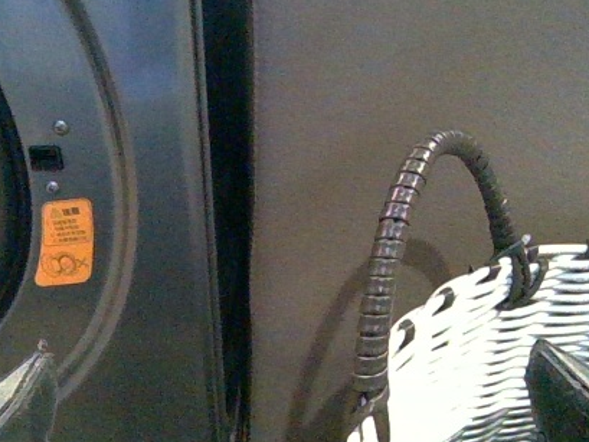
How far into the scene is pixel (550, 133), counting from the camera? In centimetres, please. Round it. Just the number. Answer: 33
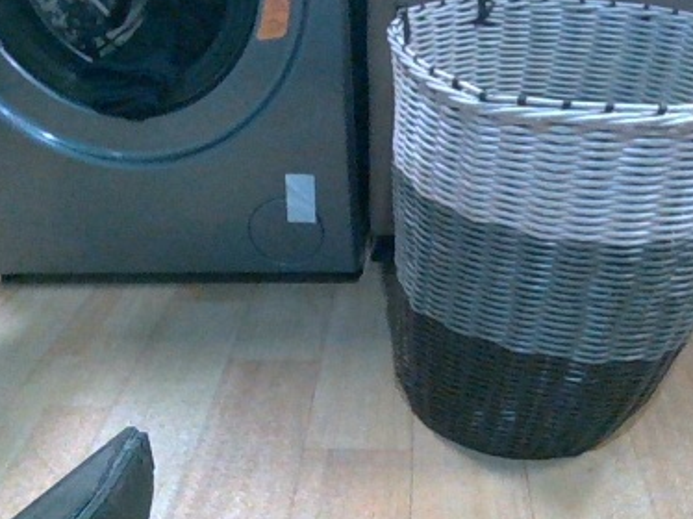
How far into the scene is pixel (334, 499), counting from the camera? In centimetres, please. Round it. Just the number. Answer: 80
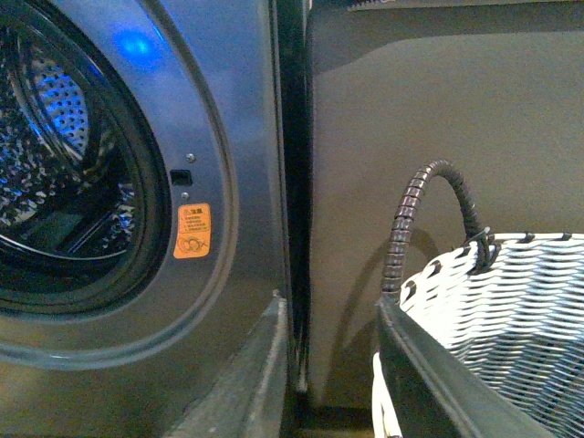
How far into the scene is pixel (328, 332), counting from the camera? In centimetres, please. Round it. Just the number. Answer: 43
